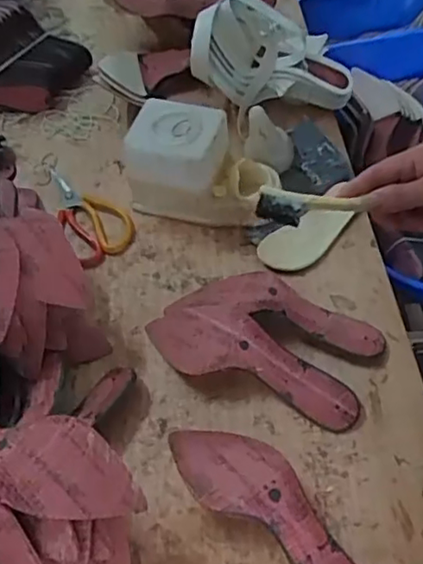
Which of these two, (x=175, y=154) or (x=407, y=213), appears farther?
(x=175, y=154)

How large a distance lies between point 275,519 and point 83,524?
180 mm

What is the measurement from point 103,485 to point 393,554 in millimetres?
288

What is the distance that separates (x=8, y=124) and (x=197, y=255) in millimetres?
403

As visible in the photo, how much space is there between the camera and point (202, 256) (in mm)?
832

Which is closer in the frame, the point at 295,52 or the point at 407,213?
the point at 407,213

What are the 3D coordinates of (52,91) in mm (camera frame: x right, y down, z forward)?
(-259, -309, 990)

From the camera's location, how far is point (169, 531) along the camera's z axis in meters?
0.632

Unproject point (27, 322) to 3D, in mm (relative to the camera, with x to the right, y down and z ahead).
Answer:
(-198, 43, 668)

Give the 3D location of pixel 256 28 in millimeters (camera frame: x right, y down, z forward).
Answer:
(69, -388, 925)

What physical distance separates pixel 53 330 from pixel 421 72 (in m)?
0.943

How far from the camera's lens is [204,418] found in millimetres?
691

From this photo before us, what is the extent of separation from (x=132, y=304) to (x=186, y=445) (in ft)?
0.679

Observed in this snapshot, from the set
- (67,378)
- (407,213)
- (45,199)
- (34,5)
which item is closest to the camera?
(407,213)

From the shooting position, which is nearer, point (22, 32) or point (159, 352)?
point (159, 352)

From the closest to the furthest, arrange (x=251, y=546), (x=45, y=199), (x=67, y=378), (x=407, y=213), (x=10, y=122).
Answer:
(x=407, y=213) < (x=251, y=546) < (x=67, y=378) < (x=45, y=199) < (x=10, y=122)

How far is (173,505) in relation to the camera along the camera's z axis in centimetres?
64.6

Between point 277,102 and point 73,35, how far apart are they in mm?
403

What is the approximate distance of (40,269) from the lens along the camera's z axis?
66.9 centimetres

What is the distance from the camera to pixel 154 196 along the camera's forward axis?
84.1 cm

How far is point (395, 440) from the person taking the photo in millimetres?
669

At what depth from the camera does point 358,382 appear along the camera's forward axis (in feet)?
2.315

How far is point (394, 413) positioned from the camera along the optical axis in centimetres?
68.5
